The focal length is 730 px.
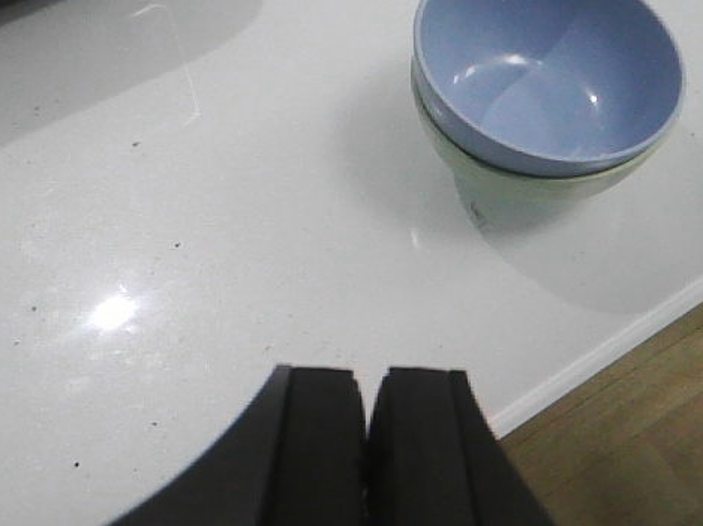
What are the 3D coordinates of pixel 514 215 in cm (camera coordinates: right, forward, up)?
(8.8, 39.3, 2.6)

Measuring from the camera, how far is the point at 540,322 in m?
0.363

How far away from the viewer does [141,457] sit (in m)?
0.344

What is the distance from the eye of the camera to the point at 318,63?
453 mm

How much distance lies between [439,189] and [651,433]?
89.9 cm

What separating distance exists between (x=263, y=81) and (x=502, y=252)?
0.597 feet

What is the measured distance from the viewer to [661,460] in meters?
1.119

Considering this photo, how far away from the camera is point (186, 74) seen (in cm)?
45.5

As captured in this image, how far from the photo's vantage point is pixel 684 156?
1.325 ft

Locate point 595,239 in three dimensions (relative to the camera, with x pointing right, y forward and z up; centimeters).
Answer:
(12.8, 38.3, 1.3)

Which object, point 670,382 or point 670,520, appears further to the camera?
point 670,382

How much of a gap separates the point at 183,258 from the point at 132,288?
0.030m

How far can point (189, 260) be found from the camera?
392 mm

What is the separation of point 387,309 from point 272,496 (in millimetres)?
290

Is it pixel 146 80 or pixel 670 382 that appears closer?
pixel 146 80

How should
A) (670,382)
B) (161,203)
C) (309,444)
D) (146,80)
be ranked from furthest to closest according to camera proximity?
(670,382) > (146,80) > (161,203) > (309,444)

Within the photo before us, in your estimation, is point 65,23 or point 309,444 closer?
point 309,444

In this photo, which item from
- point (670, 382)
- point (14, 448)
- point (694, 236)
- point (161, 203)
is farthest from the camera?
point (670, 382)

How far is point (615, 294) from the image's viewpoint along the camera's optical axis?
367 mm

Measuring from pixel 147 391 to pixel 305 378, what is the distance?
10.60 inches

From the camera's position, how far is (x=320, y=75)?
1.471 feet

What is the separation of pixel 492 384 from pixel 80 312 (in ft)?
0.691

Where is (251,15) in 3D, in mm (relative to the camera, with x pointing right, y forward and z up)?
(-65, 476, 160)
